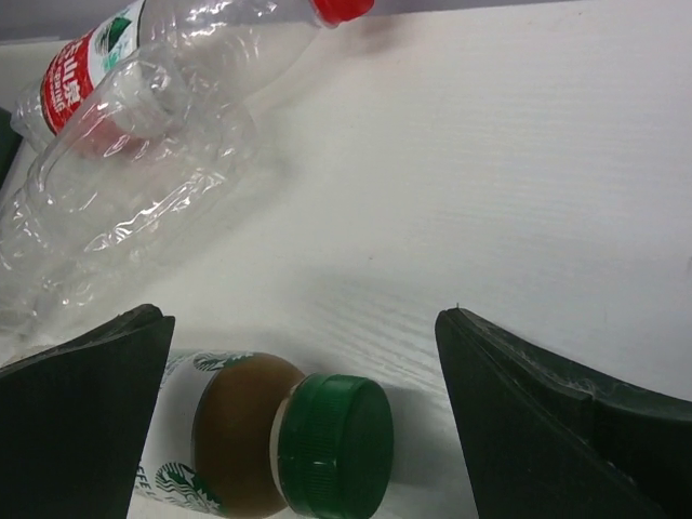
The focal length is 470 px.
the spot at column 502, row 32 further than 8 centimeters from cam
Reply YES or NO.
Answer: YES.
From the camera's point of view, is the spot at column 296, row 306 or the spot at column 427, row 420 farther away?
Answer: It would be the spot at column 296, row 306.
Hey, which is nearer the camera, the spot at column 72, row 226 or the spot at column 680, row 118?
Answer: The spot at column 680, row 118 is closest.
